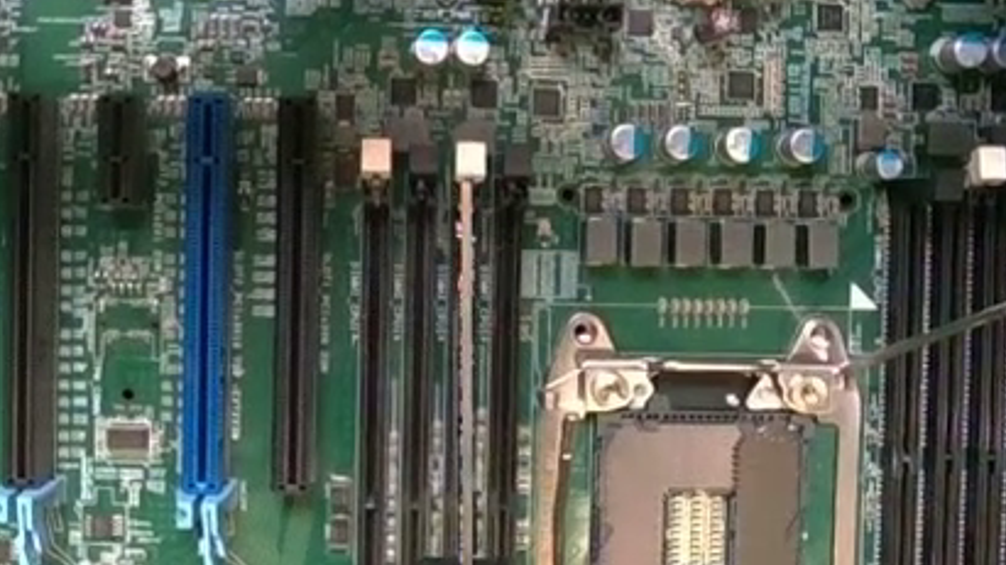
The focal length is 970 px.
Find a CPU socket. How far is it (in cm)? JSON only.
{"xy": [689, 512], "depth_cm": 22.8}
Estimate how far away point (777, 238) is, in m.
0.222
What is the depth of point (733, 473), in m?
0.228
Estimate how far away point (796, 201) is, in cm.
22.8
